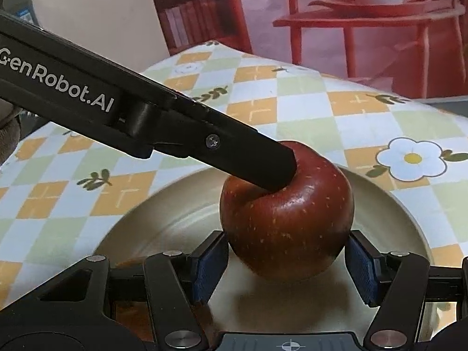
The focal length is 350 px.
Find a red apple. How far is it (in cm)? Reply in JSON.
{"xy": [288, 234], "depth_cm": 12.4}
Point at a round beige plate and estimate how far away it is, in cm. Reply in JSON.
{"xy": [176, 219], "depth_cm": 22.9}
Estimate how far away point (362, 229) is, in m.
0.196
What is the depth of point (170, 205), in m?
0.232
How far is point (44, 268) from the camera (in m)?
0.219
